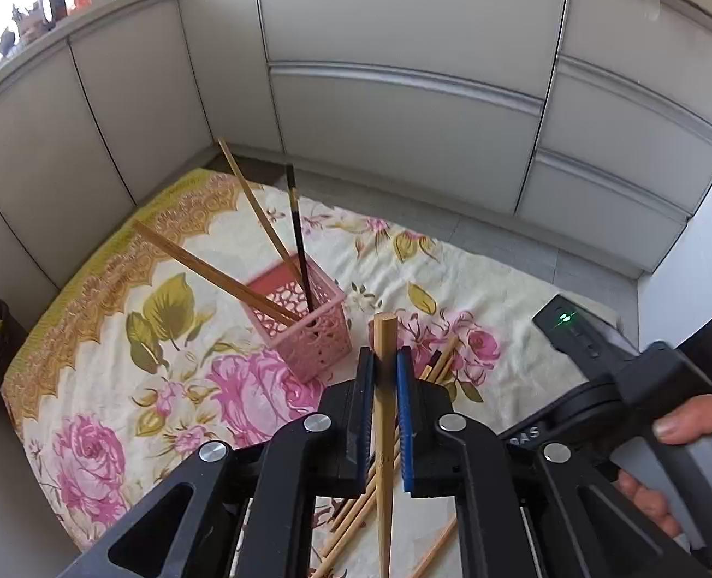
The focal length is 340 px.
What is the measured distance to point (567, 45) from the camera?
1.319 ft

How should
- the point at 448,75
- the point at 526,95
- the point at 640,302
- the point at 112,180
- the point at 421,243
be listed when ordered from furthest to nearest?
the point at 112,180, the point at 640,302, the point at 448,75, the point at 526,95, the point at 421,243

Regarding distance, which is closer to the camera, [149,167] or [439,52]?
[439,52]

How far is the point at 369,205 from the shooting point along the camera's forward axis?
0.977 meters

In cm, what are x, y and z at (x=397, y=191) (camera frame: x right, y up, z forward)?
(12.1, 28.9, 96.5)

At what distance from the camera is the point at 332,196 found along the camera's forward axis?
3.337ft

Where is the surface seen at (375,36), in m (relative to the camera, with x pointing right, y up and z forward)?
(0.030, 0.556, 0.592)

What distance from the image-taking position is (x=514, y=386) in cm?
31.1

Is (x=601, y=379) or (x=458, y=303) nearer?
(x=601, y=379)

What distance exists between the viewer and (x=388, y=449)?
0.470 ft

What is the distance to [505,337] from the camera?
34.5 cm

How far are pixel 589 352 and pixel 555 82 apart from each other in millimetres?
602

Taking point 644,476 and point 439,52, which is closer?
point 644,476

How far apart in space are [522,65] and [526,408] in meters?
0.608

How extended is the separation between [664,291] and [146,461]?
102.9 cm

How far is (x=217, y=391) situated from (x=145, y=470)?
0.445 ft

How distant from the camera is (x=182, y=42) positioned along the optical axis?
80.1cm

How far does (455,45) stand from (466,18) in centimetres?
6.7

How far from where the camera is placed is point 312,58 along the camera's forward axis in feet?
2.325

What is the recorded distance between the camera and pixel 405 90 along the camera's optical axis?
26.28 inches

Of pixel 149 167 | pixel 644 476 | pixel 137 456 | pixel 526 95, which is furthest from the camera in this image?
pixel 149 167

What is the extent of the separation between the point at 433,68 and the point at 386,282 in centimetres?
51.2

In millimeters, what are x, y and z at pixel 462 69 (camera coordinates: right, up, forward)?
(210, 453, 562)
